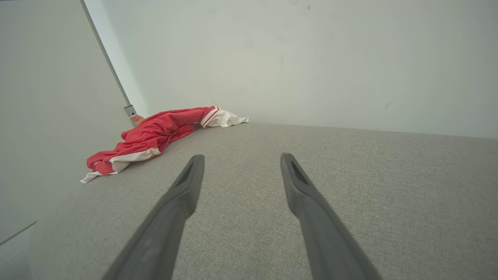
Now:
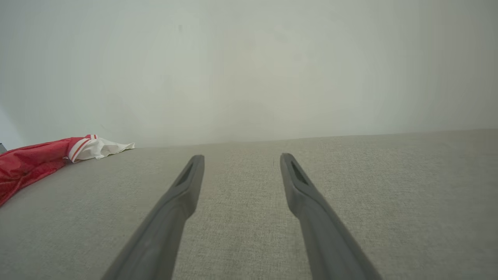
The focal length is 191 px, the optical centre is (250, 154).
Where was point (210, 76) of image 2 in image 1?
[330, 57]
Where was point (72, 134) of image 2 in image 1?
[187, 104]
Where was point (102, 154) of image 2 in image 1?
[226, 124]
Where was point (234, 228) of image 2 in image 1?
[399, 207]
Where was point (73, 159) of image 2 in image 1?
[204, 125]
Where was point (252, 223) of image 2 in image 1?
[417, 206]
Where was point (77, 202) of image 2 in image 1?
[228, 160]
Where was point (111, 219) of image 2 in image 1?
[269, 178]
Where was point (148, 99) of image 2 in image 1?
[260, 77]
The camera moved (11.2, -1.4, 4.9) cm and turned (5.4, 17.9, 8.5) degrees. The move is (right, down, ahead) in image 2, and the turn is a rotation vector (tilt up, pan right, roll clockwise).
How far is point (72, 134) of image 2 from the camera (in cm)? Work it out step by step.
In image 1: (187, 104)
Lens distortion: too large to triangulate
Estimated depth: about 71.5 cm
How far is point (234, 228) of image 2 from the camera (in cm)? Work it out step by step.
In image 1: (399, 207)
Lens distortion: small
Without the rotation = (399, 207) rotated by (-5.4, -17.9, -8.5) degrees = (328, 201)
Disparity in x = 328 - 234 = 94 px
Pixels from centre = 328 - 250 = 78 px
Depth = (focal length * move right - pixels from centre * move ahead) / disparity = (191 * 11.2 - 78 * 4.9) / 94 = (2139.2 - 382.2) / 94 = 1757 / 94 = 18.7 cm
